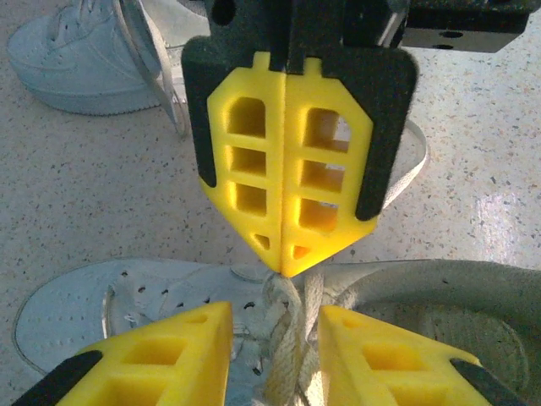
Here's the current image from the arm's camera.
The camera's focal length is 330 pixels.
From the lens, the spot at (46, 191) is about 276 millimeters away.
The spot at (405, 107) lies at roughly 64 millimeters from the camera.
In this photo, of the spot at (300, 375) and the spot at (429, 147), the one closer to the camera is the spot at (300, 375).
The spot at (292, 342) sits 95 millimeters from the camera.
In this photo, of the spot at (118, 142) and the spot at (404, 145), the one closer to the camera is the spot at (404, 145).
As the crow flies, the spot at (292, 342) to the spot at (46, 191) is 272 millimeters.
